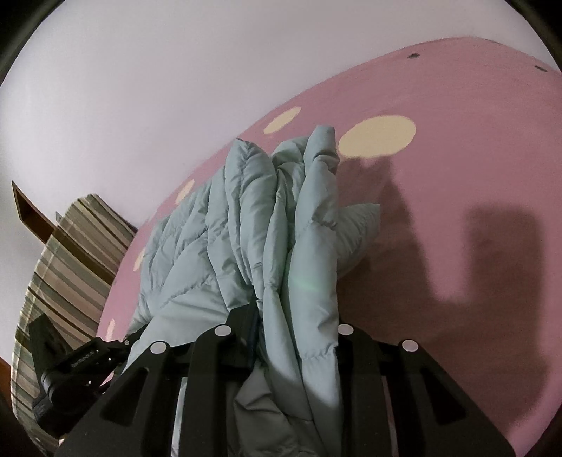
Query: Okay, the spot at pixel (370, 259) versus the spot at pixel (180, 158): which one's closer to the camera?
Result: spot at pixel (370, 259)
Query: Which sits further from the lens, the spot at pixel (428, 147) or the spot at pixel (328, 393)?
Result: spot at pixel (428, 147)
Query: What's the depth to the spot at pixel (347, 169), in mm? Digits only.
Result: 232
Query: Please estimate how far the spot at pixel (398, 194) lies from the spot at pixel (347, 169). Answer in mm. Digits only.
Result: 77
